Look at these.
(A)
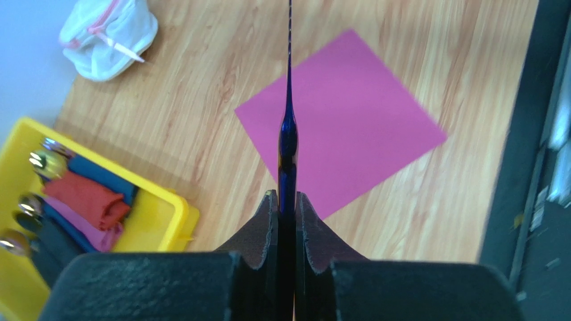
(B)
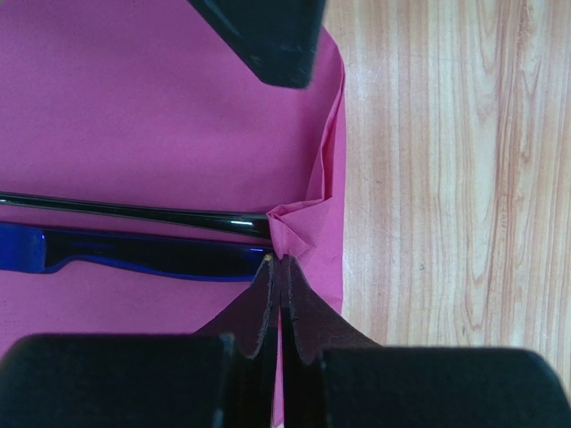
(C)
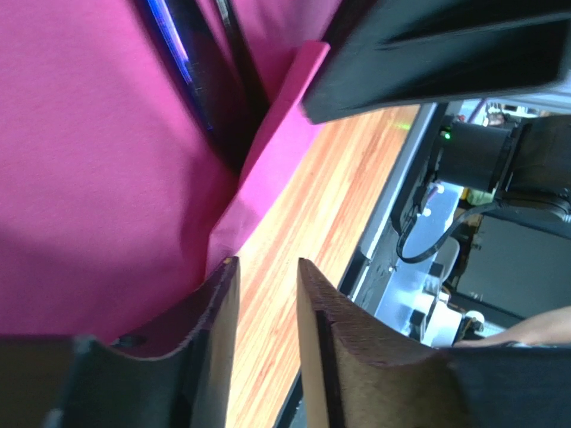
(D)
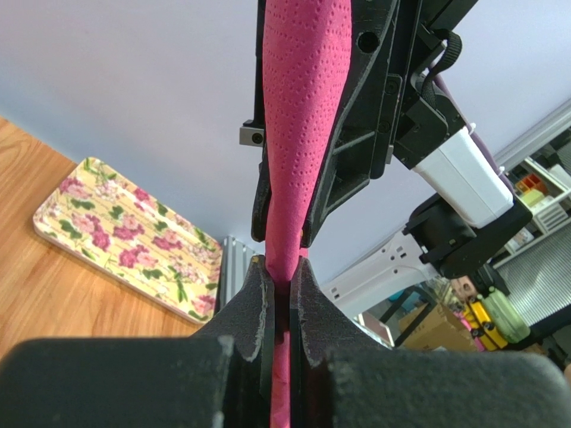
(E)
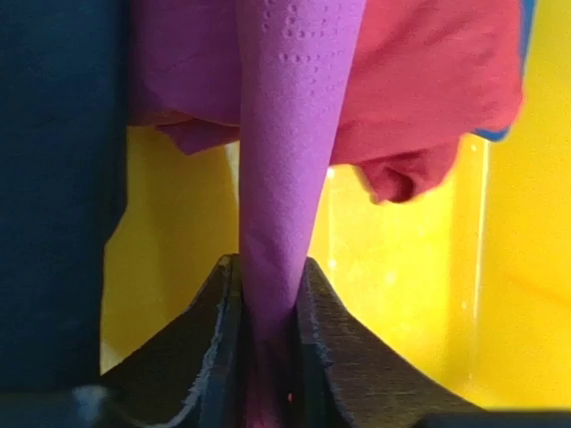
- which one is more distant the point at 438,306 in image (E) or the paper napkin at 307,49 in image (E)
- The point at 438,306 in image (E).
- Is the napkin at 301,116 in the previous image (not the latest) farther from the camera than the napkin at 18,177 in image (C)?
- Yes.
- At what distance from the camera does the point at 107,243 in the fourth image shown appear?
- 577 millimetres.
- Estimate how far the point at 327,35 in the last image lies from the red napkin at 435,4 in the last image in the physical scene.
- 53 millimetres.
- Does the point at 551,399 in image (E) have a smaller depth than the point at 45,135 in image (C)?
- No.
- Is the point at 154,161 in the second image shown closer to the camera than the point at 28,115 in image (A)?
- Yes.
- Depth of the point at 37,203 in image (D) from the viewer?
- 535 millimetres.
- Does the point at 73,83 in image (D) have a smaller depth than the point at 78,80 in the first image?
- No.
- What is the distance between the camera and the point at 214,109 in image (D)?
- 682 millimetres.
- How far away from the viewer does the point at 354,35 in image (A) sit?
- 396 millimetres.
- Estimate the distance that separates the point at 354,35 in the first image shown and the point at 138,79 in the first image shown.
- 367 millimetres.
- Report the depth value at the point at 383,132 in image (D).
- 188 millimetres.
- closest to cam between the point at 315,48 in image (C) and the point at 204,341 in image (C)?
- The point at 204,341 in image (C).
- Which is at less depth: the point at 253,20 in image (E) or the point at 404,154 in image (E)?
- The point at 253,20 in image (E).
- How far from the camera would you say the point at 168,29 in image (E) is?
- 129 millimetres.
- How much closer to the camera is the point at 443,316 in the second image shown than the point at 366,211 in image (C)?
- 108 millimetres.
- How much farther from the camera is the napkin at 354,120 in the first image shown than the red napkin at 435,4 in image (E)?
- 237 millimetres.
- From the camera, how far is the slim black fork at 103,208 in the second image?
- 150 millimetres.
